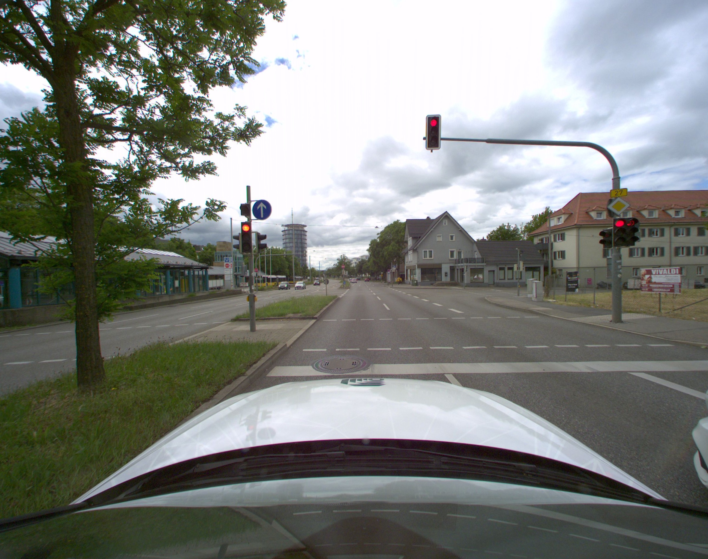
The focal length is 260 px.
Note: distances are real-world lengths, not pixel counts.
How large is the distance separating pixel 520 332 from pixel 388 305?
8213 mm

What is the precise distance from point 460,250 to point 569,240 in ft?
53.1

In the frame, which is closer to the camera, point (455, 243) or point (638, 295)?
point (638, 295)

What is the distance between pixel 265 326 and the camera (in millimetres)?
8500

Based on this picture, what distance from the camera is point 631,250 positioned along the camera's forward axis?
129 ft

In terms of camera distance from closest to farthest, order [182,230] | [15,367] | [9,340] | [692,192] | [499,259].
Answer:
[182,230], [15,367], [9,340], [499,259], [692,192]

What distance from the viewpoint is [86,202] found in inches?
115

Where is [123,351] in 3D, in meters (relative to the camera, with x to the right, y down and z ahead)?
(-5.40, 1.67, 6.07)

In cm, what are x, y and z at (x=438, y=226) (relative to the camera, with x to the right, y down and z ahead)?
(1307, -838, 4356)

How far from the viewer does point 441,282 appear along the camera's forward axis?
42.4m

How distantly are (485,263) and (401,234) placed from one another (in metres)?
23.1

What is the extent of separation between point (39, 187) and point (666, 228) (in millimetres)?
61592

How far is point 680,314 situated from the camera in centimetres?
857

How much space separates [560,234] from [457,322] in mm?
45737

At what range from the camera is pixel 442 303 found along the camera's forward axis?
50.6 feet

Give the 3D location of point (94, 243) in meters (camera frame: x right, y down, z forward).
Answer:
(-2.99, -0.39, 3.00)

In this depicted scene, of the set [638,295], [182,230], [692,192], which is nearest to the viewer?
[182,230]

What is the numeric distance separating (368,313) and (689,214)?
58435 millimetres

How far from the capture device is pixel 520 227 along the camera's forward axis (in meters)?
57.0

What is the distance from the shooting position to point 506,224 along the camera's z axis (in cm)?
4983

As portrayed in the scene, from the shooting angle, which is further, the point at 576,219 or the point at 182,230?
the point at 576,219

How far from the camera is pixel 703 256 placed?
39.6 m

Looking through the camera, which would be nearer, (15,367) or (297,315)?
(15,367)
